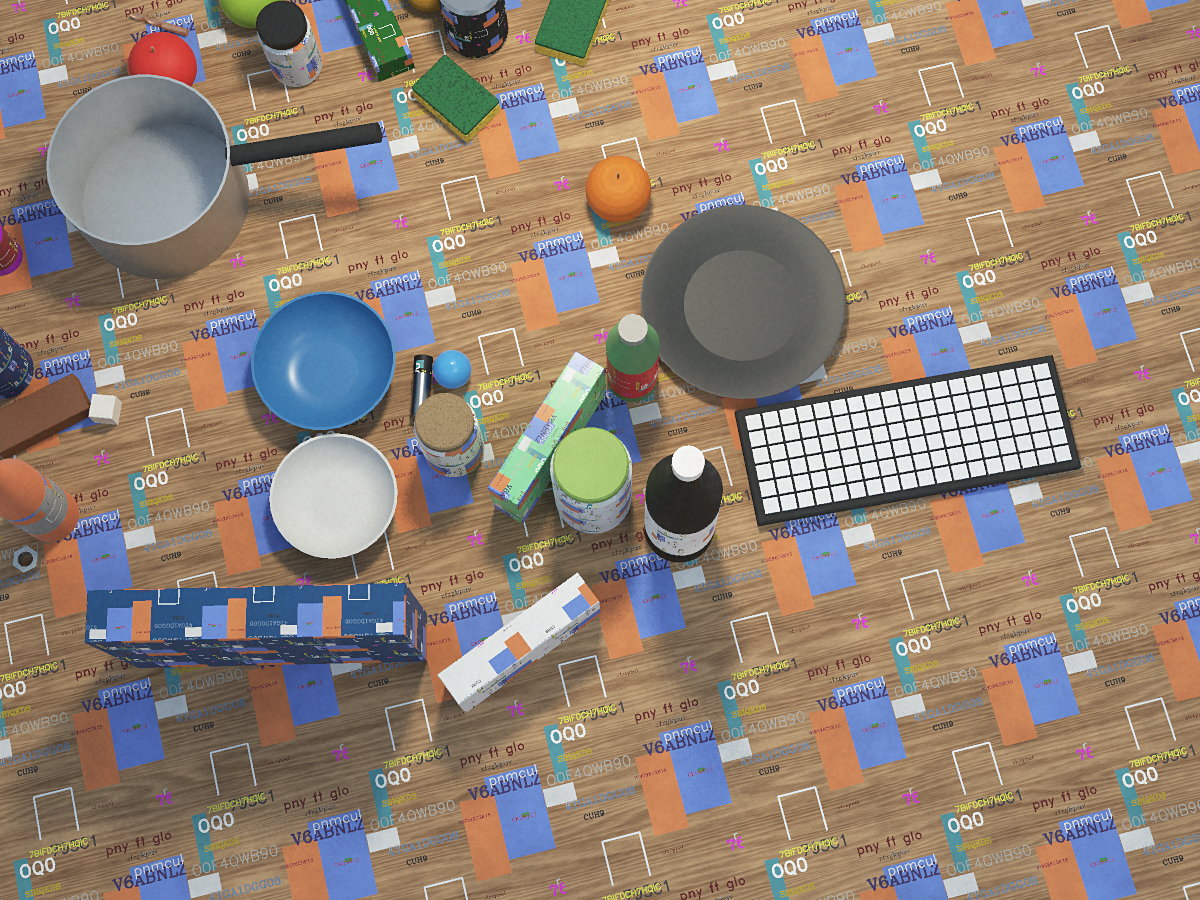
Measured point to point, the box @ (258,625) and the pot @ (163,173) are 2 ft apart.
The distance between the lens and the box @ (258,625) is 6 ft.
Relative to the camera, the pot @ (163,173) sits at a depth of 7 ft.
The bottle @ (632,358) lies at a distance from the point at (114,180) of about 2 ft.
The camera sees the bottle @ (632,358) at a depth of 6 ft.
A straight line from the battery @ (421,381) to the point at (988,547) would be 2 ft long.
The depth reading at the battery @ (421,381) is 6 ft.
